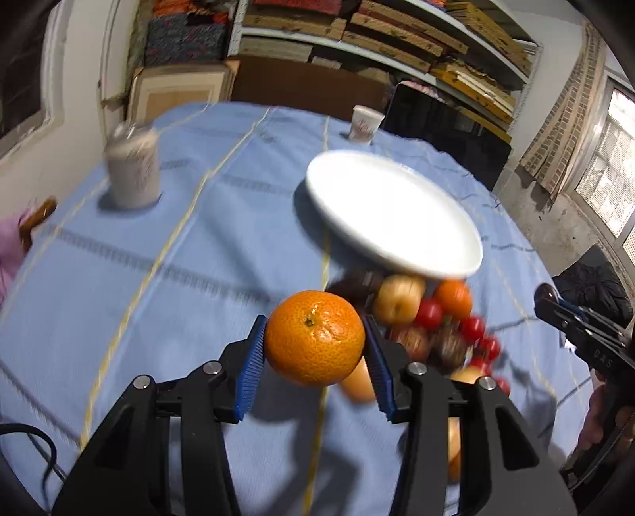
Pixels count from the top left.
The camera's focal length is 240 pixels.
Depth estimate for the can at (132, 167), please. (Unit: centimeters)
17.7 centimetres.

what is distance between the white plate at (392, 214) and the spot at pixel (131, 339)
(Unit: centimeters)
32.1 centimetres.

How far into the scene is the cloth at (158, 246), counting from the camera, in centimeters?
19.4 centimetres.

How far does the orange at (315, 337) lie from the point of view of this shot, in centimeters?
9.5 centimetres.

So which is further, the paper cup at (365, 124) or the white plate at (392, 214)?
The paper cup.

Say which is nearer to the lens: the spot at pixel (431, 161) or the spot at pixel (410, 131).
The spot at pixel (431, 161).

